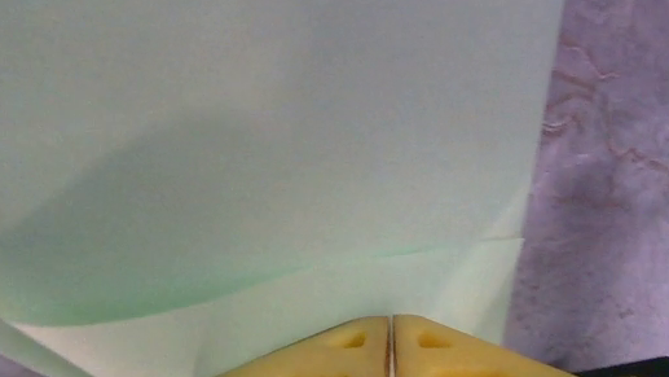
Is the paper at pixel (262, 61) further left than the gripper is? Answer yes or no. yes
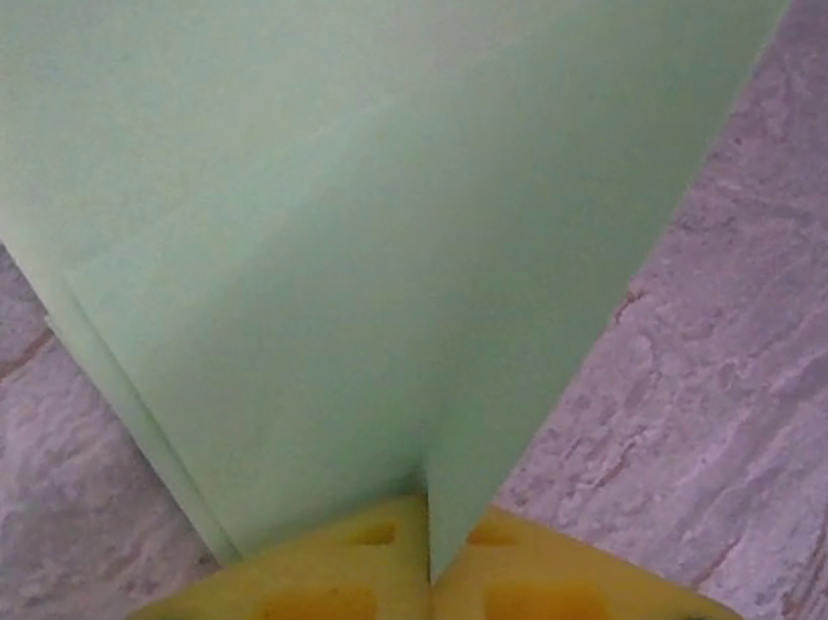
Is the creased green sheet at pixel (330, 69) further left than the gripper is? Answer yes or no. yes
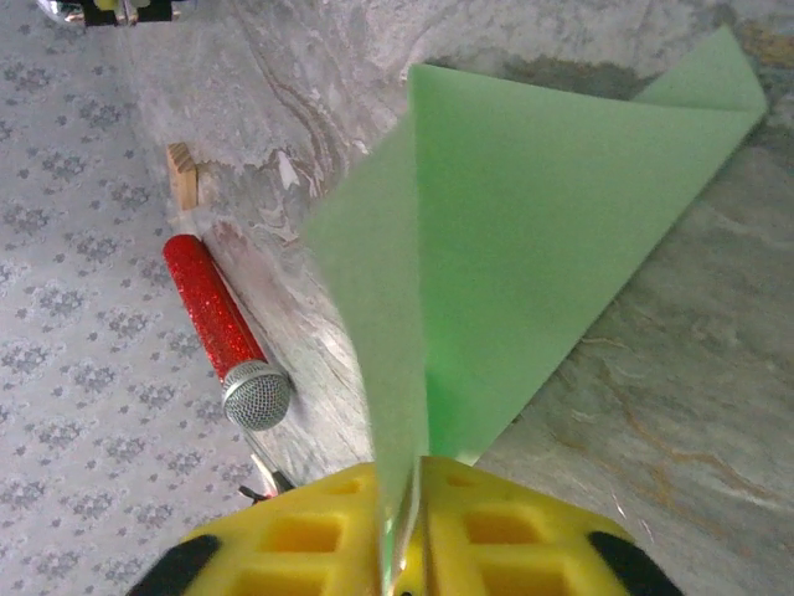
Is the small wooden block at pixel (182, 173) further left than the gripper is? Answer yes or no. yes
